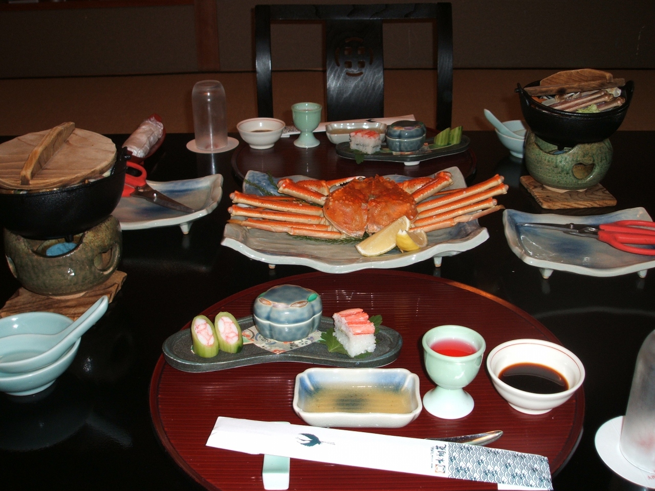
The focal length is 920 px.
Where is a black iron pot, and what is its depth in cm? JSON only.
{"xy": [572, 121], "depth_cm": 116.7}
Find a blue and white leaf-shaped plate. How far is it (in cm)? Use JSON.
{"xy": [344, 251], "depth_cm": 109.6}
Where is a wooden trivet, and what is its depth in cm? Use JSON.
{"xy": [568, 196], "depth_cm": 123.4}
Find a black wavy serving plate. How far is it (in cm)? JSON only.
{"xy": [260, 355], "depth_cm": 90.6}
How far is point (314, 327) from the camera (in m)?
0.931
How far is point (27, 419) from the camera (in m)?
0.872
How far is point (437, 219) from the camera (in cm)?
112.5
